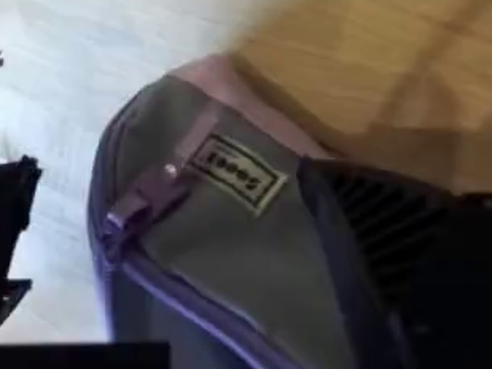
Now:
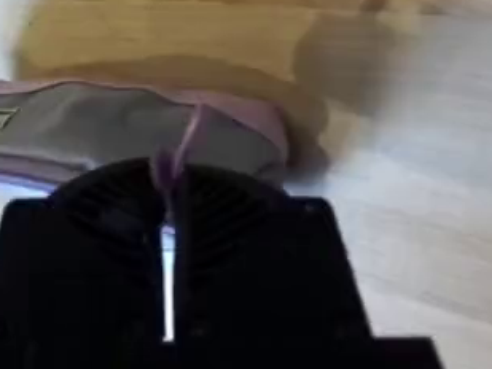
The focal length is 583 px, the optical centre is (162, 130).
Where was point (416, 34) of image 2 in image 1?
out of view
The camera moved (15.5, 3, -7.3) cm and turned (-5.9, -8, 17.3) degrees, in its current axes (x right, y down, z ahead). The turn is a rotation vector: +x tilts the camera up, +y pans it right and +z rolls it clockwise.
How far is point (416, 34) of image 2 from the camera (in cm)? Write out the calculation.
Same point in image 1: out of view, so can't triangulate
Depth by eye: about 23.5 cm
